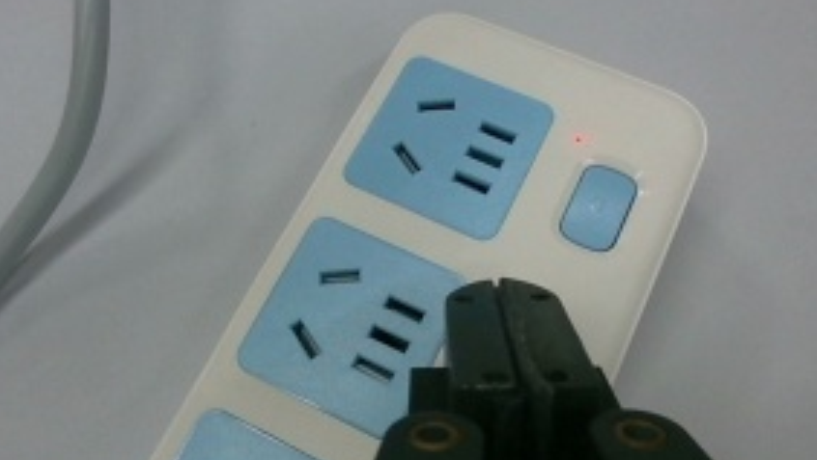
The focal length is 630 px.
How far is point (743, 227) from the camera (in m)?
0.15
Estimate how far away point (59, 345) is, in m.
0.15
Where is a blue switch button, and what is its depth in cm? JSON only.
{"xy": [592, 221], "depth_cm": 12.3}
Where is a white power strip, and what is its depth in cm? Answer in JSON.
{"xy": [511, 166], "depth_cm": 12.7}
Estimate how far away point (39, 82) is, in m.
0.17
